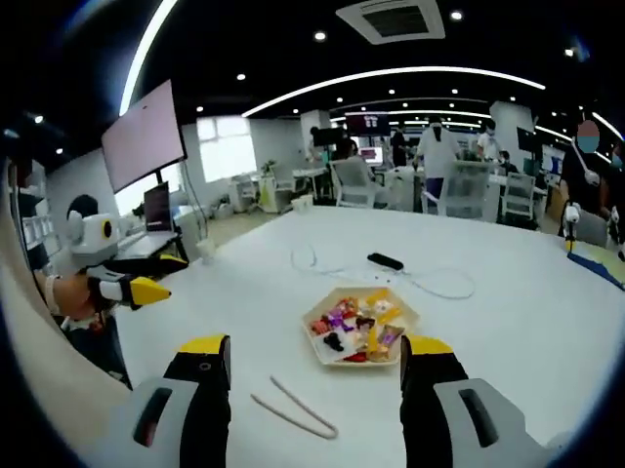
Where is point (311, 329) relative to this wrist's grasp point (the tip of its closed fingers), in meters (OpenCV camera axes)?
(-0.021, 0.113, 0.246)

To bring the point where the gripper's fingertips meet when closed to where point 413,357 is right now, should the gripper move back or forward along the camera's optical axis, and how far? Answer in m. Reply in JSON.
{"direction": "back", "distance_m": 0.057}

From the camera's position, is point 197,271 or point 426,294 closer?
point 426,294

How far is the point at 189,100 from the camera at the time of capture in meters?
2.94

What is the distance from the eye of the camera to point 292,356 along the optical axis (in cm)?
33.3

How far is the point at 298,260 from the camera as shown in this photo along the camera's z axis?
66.4 cm

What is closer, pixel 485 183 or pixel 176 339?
pixel 176 339

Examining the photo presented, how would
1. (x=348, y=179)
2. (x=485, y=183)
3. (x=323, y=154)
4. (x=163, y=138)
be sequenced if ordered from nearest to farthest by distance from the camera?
(x=163, y=138) → (x=485, y=183) → (x=348, y=179) → (x=323, y=154)

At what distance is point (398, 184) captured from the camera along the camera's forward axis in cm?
249.0

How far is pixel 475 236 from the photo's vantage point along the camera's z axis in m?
0.64

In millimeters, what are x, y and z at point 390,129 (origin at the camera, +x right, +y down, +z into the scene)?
(1033, -1569, 2456)

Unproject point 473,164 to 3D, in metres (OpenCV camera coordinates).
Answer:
(1.200, -0.591, 1.167)

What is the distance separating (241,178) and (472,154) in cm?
464.5

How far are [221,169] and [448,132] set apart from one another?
16.641 feet

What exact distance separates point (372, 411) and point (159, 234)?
3.539 feet

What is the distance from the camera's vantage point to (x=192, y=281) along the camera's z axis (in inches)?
24.23

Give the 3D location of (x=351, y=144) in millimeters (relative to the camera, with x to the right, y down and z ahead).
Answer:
(387, -1071, 2096)

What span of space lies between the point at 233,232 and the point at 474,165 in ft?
12.03

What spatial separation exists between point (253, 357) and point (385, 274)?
38.2cm

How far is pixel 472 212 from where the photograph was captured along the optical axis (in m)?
1.37

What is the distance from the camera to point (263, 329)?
1.330ft

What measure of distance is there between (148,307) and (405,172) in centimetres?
290.8

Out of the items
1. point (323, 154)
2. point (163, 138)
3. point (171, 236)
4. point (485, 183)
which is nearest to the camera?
point (163, 138)

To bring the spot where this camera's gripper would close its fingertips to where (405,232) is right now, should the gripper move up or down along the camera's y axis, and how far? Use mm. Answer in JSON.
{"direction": "up", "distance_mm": 90}

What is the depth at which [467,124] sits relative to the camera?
4026 mm

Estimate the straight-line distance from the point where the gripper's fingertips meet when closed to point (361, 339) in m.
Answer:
0.23

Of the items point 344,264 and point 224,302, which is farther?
point 344,264
